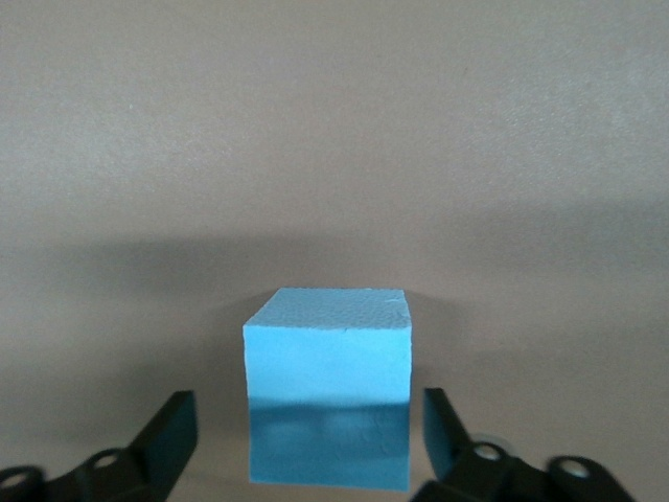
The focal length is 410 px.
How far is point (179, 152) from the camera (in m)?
0.19
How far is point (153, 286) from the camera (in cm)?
19.6
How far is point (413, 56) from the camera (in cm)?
17.2
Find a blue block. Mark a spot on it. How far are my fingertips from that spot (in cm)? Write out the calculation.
Where the fingertips would meet: at (310, 400), depth ≈ 16.4 cm
Blue block: at (327, 403), depth ≈ 13.1 cm
Ahead = object depth − fingertip depth = 13.1 − 16.4 = -3.3 cm
Right of the fingertips ≈ 0.8 cm
Down from the fingertips ≈ -1.1 cm
Distance = √(ahead² + right² + down²) = √((-3.3)² + 0.8² + (-1.1)²) = 3.6 cm
